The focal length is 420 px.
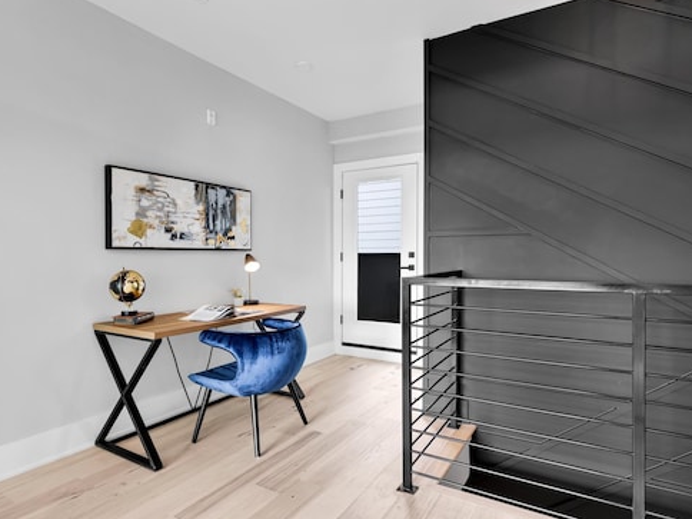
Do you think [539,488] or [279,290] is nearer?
[539,488]

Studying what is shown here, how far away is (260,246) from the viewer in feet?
11.8

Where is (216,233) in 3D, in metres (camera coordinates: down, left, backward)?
(-0.20, 0.99, -3.13)

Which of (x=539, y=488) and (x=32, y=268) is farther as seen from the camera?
(x=539, y=488)

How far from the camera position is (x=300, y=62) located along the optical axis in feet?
10.3

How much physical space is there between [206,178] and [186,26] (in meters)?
0.99

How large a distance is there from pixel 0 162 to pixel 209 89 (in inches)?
59.8

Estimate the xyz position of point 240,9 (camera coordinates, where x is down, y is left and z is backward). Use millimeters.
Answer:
(-1489, 629, -2436)

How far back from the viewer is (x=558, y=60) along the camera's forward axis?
2.51m

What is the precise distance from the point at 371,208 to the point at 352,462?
2678 millimetres

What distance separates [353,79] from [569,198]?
6.35ft

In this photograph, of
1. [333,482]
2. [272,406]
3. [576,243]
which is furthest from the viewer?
[272,406]

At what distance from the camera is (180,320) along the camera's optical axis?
2460mm

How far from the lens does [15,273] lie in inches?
80.0

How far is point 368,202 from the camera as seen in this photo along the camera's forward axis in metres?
4.40

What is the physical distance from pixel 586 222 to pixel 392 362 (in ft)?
7.81

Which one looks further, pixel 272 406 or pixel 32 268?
pixel 272 406

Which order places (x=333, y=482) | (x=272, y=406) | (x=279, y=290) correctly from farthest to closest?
(x=279, y=290)
(x=272, y=406)
(x=333, y=482)

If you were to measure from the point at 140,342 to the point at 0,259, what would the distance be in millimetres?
919

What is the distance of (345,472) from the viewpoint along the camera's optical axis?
7.12ft

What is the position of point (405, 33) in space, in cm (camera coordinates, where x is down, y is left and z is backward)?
(-150, -39, -279)

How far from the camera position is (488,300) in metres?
2.72

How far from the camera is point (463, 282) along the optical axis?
194 centimetres
